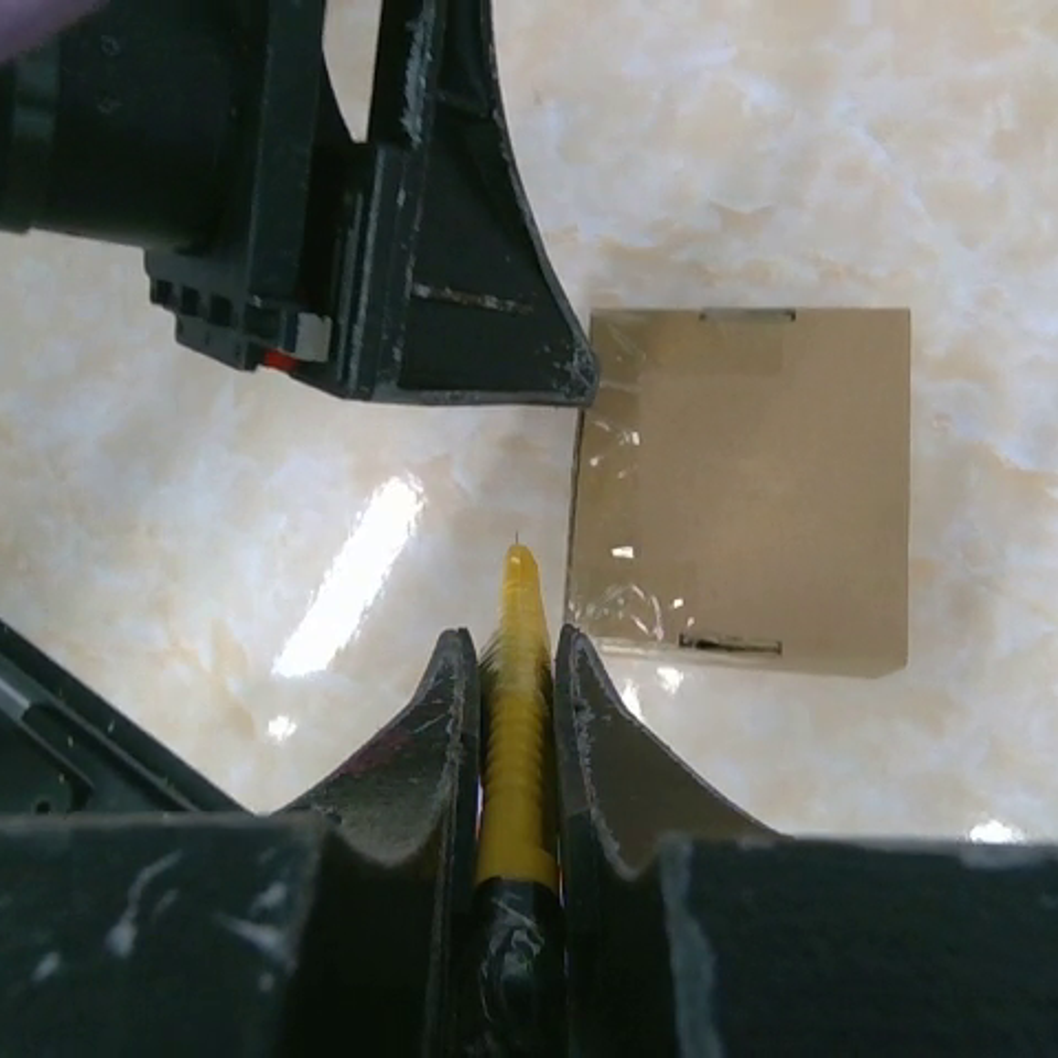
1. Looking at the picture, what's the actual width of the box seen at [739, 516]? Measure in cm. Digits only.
10.0
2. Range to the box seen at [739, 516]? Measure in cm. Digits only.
26.4
